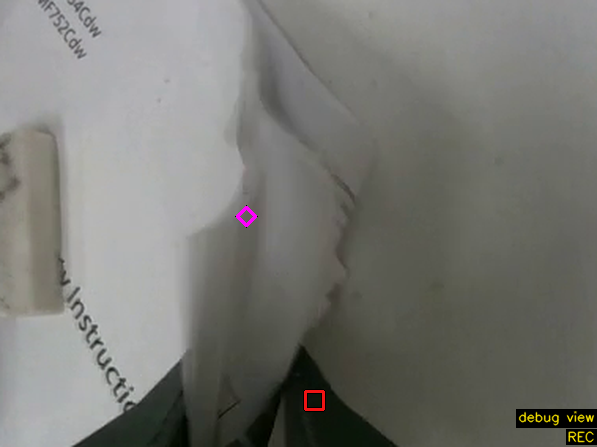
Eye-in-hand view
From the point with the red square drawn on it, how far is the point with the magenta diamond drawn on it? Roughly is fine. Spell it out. four centimetres
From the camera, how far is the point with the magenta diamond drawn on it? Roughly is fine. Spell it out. twelve centimetres
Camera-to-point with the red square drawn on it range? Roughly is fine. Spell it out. ten centimetres
